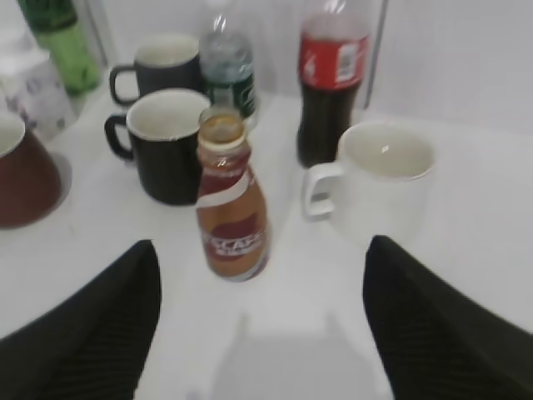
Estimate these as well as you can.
- the bottle @ (x=230, y=206) grip opening: 40mm
- range to the bottle @ (x=230, y=206): 250mm
